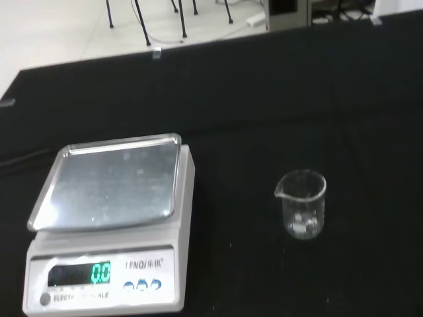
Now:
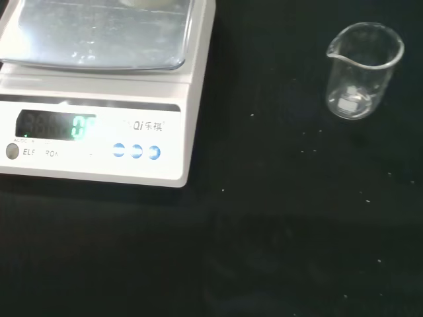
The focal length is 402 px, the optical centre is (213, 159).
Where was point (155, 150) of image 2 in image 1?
[157, 283]
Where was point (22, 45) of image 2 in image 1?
[53, 217]
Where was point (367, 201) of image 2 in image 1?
[327, 301]
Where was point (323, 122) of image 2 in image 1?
[285, 244]
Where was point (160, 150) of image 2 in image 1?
[160, 282]
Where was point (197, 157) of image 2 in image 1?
[191, 285]
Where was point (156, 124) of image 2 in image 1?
[156, 262]
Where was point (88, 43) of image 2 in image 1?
[103, 209]
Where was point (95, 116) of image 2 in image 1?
[109, 262]
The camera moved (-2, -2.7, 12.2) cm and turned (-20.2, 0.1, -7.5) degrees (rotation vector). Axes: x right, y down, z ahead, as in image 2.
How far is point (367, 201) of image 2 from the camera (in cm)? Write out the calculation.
Same point in image 1: (327, 301)
Lens distortion: small
Corrected for the turn = (327, 301) rotated by (20.2, -0.1, 7.5) degrees = (310, 167)
Disparity in x = 310 - 367 = -57 px
Pixels from centre = 310 - 213 = 97 px
Depth = (focal length * move right - pixels from centre * move ahead) / disparity = (402 * (-2) - 97 * 12.2) / (-57) = (-804 - 1183.4) / (-57) = -1987.4 / (-57) = 34.9 cm
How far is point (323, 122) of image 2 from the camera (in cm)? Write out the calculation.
Same point in image 1: (285, 244)
Lens distortion: small
Corrected for the turn = (285, 244) rotated by (20.2, -0.1, 7.5) degrees = (281, 110)
Disparity in x = 281 - 323 = -42 px
Pixels from centre = 281 - 213 = 68 px
Depth = (focal length * move right - pixels from centre * move ahead) / disparity = (402 * (-2) - 68 * 12.2) / (-42) = (-804 - 829.6) / (-42) = -1633.6 / (-42) = 38.9 cm
